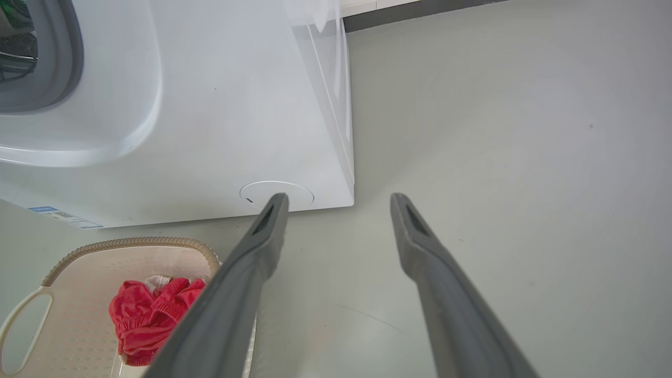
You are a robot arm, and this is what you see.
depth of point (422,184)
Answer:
Seen from the camera, point (422,184) lies at a depth of 46 cm.
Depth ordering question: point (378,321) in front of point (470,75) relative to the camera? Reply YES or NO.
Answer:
YES
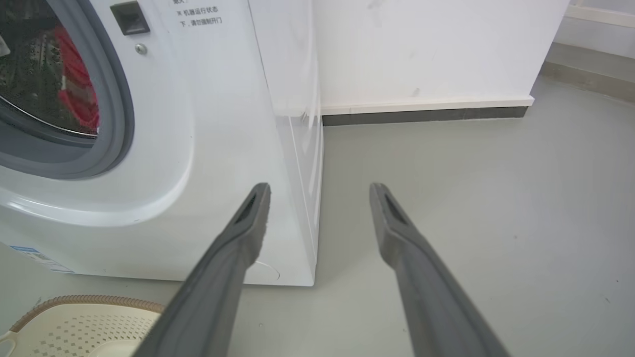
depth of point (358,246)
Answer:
Seen from the camera, point (358,246) lies at a depth of 56 cm.
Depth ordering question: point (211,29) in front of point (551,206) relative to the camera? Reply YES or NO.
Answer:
YES
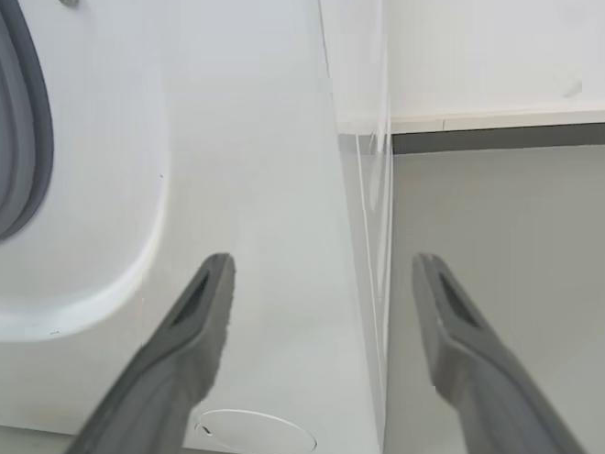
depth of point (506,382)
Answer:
Seen from the camera, point (506,382) lies at a depth of 7 cm.
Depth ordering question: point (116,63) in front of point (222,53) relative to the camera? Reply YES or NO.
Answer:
NO
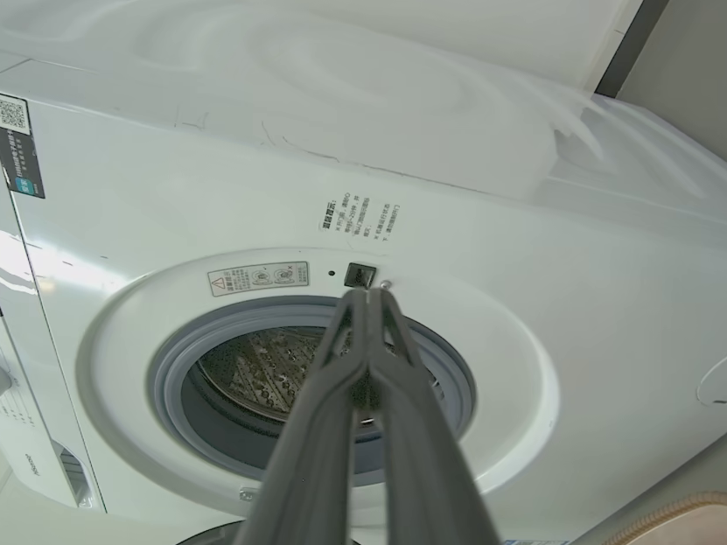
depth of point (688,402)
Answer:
Seen from the camera, point (688,402) lies at a depth of 42 cm.
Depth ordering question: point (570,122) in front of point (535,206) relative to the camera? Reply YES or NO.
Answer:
NO
